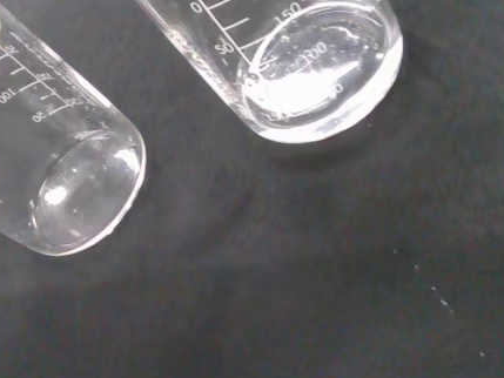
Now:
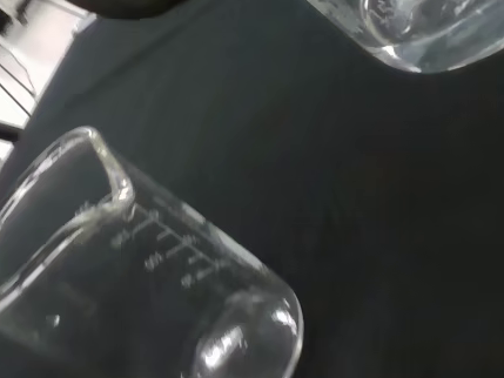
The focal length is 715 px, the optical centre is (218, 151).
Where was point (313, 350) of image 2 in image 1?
[152, 183]
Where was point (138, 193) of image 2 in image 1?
[1, 26]
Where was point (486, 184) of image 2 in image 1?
hidden
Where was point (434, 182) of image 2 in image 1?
hidden
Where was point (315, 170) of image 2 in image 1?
hidden
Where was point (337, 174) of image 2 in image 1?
hidden
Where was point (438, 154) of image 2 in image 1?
hidden
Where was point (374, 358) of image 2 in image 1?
[204, 188]
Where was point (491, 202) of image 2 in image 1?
hidden
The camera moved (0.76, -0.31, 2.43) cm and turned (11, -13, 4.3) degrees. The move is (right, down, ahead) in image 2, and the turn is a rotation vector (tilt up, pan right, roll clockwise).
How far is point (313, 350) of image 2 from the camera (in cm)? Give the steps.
Match in image 1: (152, 183)
Lens distortion: small
Without the rotation = (152, 183) rotated by (-11, 13, -4.3) degrees = (324, 323)
Parallax in y = 323 - 350 = -27 px
Pixels from centre = 323 - 151 = 172 px
Depth = (focal length × move down - pixels from centre × move ahead) / parallax = (715 × (-0.31) - 172 × 2.43) / (-27) = (-221.65 - 417.96) / (-27) = -639.61 / (-27) = 23.7 cm
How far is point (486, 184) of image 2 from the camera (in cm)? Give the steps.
Match in image 1: hidden, so can't triangulate
Depth by eye ≈ 22.9 cm
